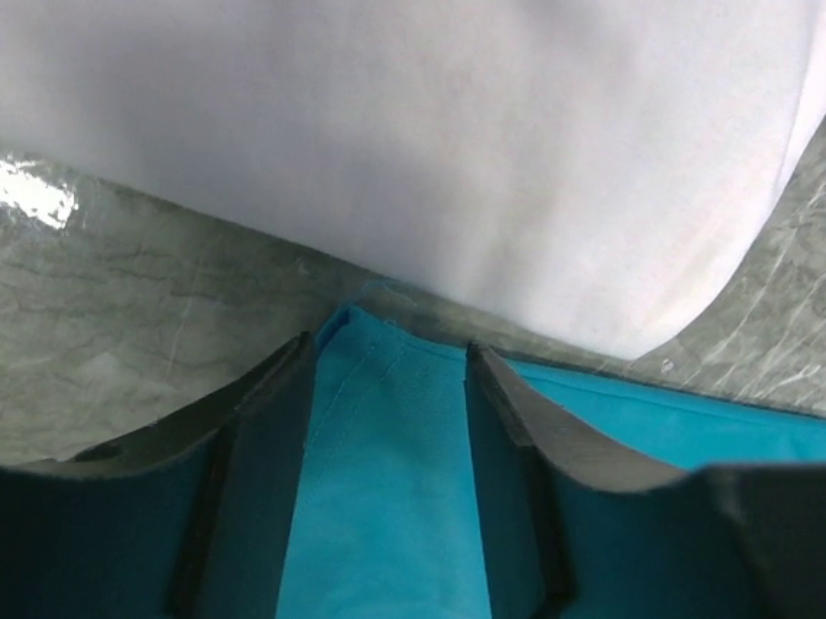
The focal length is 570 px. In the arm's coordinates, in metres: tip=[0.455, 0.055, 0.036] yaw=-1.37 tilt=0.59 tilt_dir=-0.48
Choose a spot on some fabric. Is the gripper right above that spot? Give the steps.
Fabric: pixel (550, 130)
Going straight down, the gripper lands at: (363, 315)
Offset right in the image ≈ 0.040 m
Offset up in the image ≈ 0.056 m
Image right, in the arm's axes = (cos(yaw), sin(yaw)) = (cos(-1.37), sin(-1.37)) = (0.199, -0.980)
Image up, in the arm's axes = (-sin(yaw), cos(yaw)) = (0.980, 0.199)
Move = offset right × image right + offset up × image up = 0.040 × (0.199, -0.980) + 0.056 × (0.980, 0.199) = (0.063, -0.028) m
New position = tip + move = (0.455, 0.055) + (0.063, -0.028) = (0.518, 0.027) m
Distance to move = √(0.063² + (-0.028)²) = 0.069 m
Lined up (within 0.02 m)? 0.069 ≥ 0.02, so no
